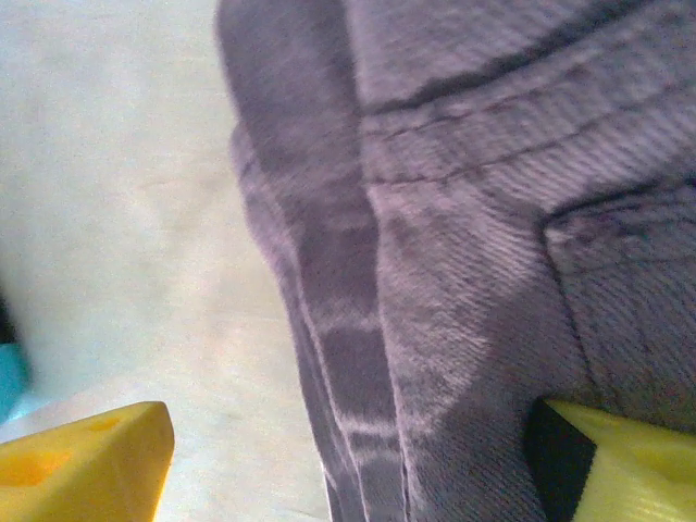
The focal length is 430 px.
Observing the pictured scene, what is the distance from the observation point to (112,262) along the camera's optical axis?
0.664 ft

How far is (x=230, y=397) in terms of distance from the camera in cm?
17.8

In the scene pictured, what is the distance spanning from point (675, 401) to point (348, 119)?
9.2cm

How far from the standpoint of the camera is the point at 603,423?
7.7 cm

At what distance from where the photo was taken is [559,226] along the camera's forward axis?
8.3 cm

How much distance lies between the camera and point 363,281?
0.115 m

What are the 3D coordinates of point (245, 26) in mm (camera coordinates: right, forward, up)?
(-27, 116, 64)

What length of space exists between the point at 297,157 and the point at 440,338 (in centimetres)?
6.2

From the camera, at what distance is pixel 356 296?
11.8cm

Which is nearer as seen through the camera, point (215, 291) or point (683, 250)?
point (683, 250)

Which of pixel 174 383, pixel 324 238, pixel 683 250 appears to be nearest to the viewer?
pixel 683 250

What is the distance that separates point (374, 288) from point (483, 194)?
0.128 ft

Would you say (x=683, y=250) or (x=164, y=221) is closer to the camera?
(x=683, y=250)

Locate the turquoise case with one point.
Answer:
[9,375]

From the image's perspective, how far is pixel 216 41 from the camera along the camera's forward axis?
0.130 meters

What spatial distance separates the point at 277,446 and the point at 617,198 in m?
0.146

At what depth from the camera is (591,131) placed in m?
0.076

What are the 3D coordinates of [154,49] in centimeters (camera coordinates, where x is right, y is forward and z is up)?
(-6.5, 14.6, 7.4)
